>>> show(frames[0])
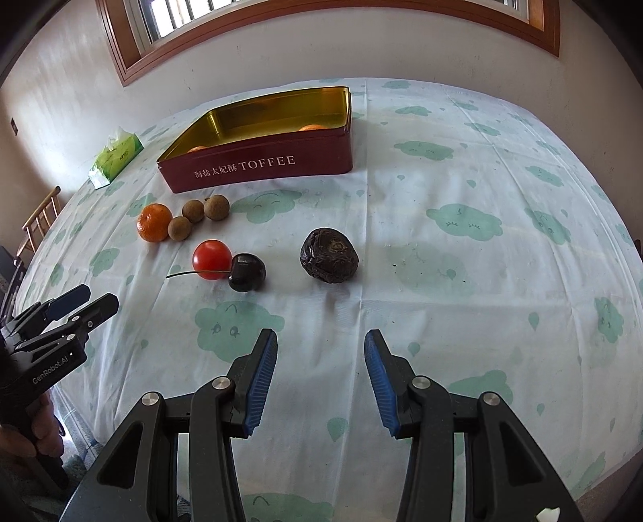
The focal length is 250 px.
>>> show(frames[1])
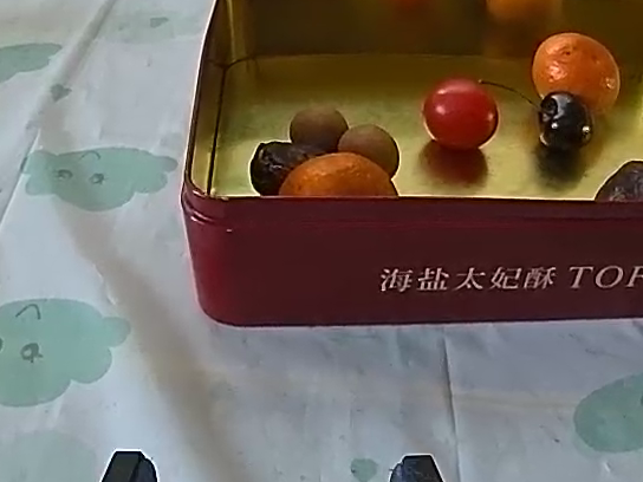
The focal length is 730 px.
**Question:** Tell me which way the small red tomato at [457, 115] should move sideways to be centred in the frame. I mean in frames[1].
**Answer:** Left

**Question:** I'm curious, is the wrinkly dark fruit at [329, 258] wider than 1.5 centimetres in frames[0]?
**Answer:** Yes

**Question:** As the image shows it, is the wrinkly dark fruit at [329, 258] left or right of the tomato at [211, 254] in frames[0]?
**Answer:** Right

